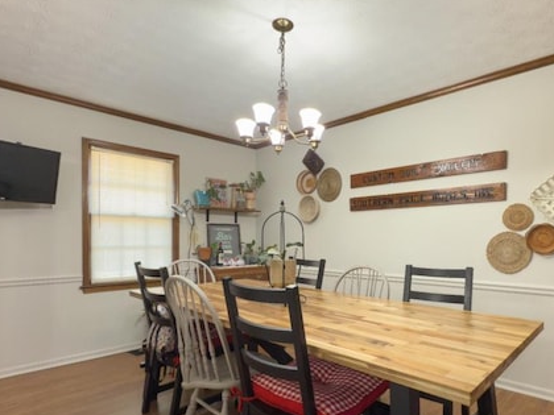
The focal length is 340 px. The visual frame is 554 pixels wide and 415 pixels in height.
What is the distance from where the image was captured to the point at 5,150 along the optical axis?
3.10 meters

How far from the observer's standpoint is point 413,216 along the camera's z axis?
3052 millimetres

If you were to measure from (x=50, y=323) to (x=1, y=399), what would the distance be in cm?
78

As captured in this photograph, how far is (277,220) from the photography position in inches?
181

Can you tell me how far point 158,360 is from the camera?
7.22 ft

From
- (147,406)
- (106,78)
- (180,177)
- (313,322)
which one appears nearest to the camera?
(313,322)

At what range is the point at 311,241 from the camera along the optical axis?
13.3 ft

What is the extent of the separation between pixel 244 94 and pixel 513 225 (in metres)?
2.51

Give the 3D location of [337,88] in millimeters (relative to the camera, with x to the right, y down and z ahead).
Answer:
(546, -1006, 3054)

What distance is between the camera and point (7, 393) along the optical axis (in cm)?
273

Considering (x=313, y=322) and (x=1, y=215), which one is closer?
(x=313, y=322)

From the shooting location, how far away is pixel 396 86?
2.93 metres

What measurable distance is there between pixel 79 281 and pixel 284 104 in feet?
8.81

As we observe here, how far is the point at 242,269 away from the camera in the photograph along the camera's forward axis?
13.2ft

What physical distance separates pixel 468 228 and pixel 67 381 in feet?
11.5

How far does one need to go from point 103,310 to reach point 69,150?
5.09ft

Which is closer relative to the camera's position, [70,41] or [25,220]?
[70,41]

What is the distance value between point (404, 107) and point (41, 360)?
400 cm

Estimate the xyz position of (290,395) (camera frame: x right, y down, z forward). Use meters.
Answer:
(0.06, 0.75, 1.28)

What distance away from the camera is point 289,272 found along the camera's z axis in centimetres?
218

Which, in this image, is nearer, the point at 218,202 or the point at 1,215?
the point at 1,215

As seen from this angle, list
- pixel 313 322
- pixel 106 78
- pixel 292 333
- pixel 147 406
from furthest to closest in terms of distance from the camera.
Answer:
pixel 106 78, pixel 147 406, pixel 313 322, pixel 292 333

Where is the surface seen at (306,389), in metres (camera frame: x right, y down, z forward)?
(0.11, 0.65, 1.15)
